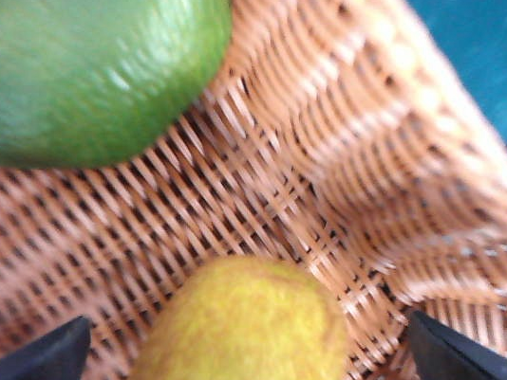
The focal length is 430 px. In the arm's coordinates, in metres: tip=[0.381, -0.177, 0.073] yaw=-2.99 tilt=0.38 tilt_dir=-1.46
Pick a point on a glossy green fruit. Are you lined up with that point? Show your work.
Glossy green fruit: pixel (67, 80)
Where the gripper would land: (254, 325)
Offset right in the picture ≈ -0.047 m
Offset up in the picture ≈ 0.065 m
Picture right, in the arm's axes = (cos(yaw), sin(yaw)) = (cos(-2.99), sin(-2.99)) = (-0.989, -0.151)
Picture up, in the arm's axes = (-sin(yaw), cos(yaw)) = (0.151, -0.989)
Move = offset right × picture right + offset up × picture up = -0.047 × (-0.989, -0.151) + 0.065 × (0.151, -0.989) = (0.056, -0.057) m
New position = tip + move = (0.381, -0.177) + (0.056, -0.057) = (0.437, -0.234) m
Distance to move = √(0.056² + (-0.057)²) = 0.080 m
Lined up (within 0.02 m)? 0.080 ≥ 0.02, so no
